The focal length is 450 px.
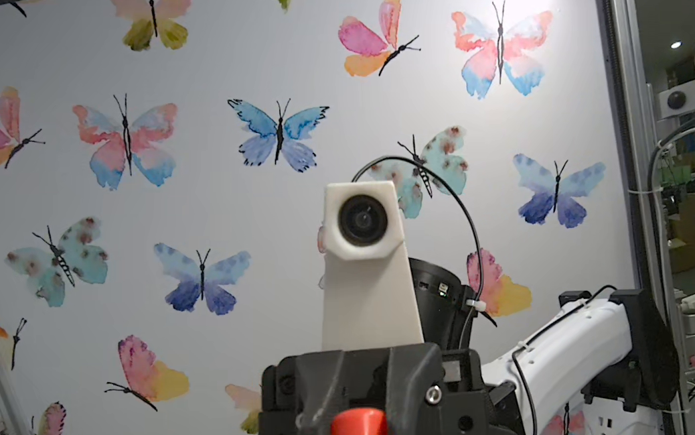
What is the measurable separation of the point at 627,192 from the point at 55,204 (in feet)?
2.77

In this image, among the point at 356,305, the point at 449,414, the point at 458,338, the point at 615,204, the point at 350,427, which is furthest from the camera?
the point at 615,204

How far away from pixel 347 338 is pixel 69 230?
0.67 m

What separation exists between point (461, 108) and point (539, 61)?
0.13 meters

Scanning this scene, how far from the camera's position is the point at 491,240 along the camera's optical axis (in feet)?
2.21

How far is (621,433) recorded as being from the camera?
15.06 inches

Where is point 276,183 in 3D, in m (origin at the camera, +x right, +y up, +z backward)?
(-0.097, 0.042, -0.712)

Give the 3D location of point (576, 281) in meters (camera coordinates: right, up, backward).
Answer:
(0.363, -0.093, -0.656)

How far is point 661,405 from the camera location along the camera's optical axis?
371 millimetres

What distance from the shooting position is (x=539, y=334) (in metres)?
0.35

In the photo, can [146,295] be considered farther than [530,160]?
Yes

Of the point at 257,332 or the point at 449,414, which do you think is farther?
the point at 257,332

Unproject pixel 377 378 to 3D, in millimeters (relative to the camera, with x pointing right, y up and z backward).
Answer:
(13, -61, -176)

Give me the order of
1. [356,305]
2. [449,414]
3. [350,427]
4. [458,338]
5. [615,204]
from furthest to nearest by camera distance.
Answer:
[615,204]
[458,338]
[356,305]
[449,414]
[350,427]

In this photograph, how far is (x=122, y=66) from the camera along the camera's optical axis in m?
0.72

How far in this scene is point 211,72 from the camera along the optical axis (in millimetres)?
714

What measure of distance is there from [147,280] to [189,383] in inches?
6.32

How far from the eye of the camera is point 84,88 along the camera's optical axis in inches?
28.79

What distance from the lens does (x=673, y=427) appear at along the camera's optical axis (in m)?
0.60

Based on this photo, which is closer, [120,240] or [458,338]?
[458,338]

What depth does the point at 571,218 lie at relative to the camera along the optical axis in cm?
65.6

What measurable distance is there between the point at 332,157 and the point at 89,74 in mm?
343

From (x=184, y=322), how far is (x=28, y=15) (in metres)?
0.43
